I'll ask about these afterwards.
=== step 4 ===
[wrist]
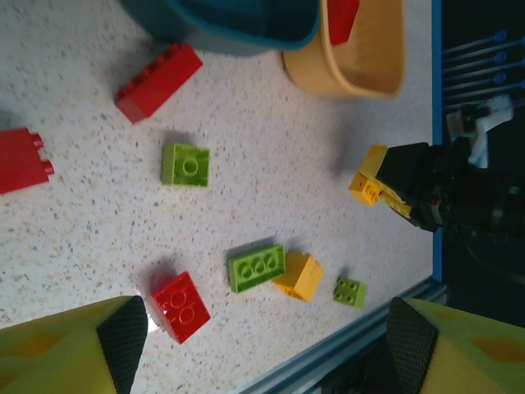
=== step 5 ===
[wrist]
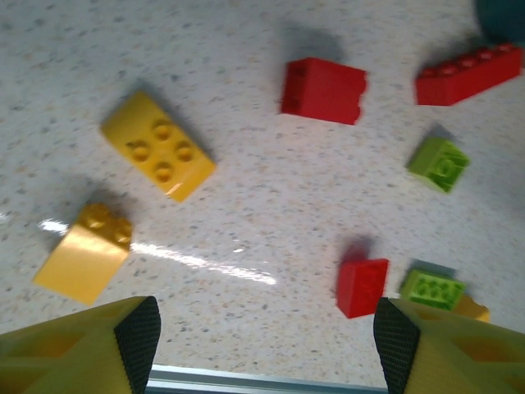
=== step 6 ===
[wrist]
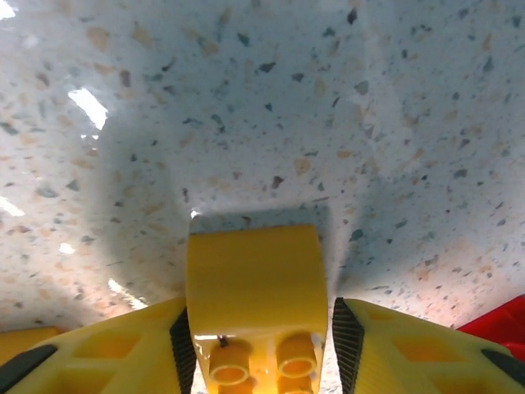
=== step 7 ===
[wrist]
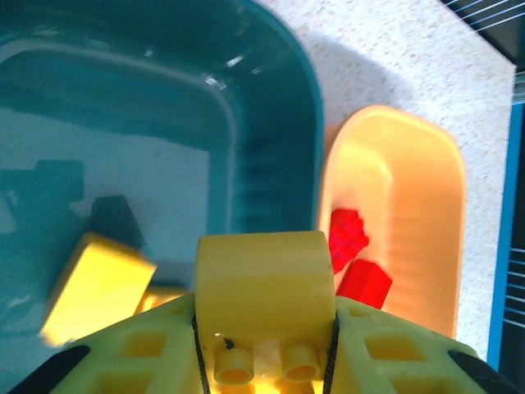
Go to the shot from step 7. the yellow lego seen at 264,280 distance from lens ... 7 centimeters
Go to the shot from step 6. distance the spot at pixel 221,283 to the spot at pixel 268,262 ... 1 centimeter
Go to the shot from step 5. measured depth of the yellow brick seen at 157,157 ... 17 centimeters
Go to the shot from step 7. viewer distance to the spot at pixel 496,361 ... 48 centimeters
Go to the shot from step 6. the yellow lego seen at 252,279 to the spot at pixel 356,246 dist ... 3 centimeters
